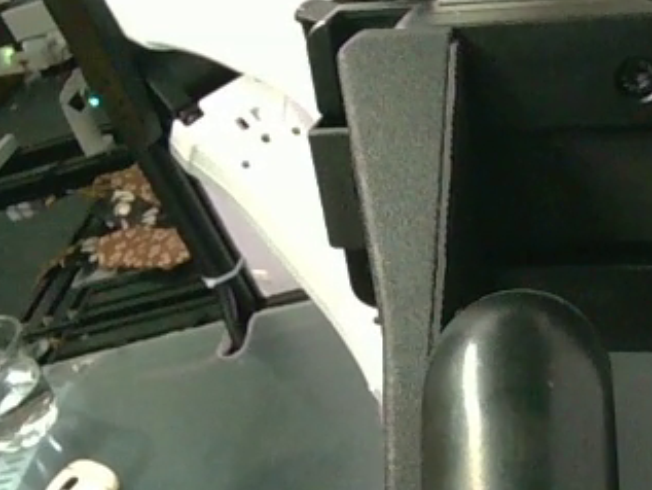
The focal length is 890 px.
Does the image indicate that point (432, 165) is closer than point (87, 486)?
Yes

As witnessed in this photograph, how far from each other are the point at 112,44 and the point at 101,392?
46.5cm

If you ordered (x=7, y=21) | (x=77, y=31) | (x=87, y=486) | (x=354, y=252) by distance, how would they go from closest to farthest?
(x=354, y=252), (x=77, y=31), (x=87, y=486), (x=7, y=21)

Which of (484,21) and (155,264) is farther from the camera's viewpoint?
(155,264)

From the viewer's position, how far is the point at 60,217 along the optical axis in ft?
4.15

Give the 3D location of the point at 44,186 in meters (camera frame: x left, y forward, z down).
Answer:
(0.380, 1.334, -0.084)

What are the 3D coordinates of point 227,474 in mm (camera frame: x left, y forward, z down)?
(70, 711, 173)

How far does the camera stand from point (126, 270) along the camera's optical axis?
3.410 ft

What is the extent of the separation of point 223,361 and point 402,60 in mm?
711

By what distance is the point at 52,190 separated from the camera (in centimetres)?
133.4

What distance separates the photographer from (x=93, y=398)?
2.839 feet

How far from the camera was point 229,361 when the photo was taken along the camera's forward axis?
83.0cm

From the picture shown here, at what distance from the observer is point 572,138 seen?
14.4 centimetres

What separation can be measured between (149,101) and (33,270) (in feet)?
2.33

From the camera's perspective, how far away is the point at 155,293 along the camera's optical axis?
97.7 centimetres

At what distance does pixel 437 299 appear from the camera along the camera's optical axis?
12.3cm

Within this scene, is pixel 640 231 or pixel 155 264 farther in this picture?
pixel 155 264

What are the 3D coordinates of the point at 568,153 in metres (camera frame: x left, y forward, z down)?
(-0.041, 0.144, -0.015)

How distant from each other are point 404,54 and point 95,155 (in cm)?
122.9

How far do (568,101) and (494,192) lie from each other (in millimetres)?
20

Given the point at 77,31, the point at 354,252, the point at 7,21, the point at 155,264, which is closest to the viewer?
the point at 354,252

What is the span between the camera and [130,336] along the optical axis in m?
0.93
